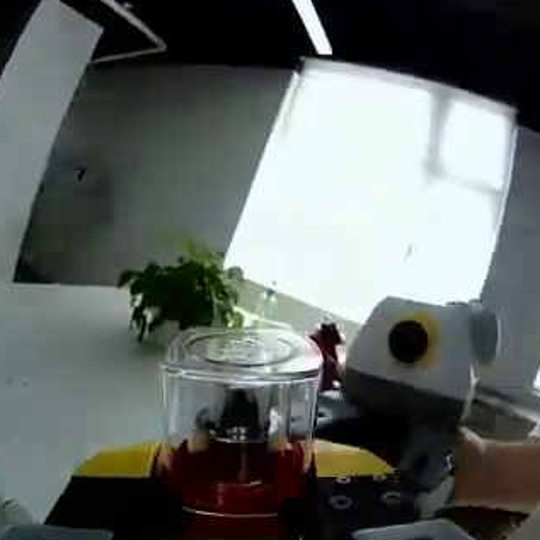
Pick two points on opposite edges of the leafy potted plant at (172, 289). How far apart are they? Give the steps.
Actual span ≈ 34.5 cm
Endpoints: (130, 295), (238, 280)
Apparent span = √((238 − 130)² + (295 − 280)²) = 109 px
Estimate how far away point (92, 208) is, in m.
3.226
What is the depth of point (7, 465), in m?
0.398
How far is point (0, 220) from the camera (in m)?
2.485
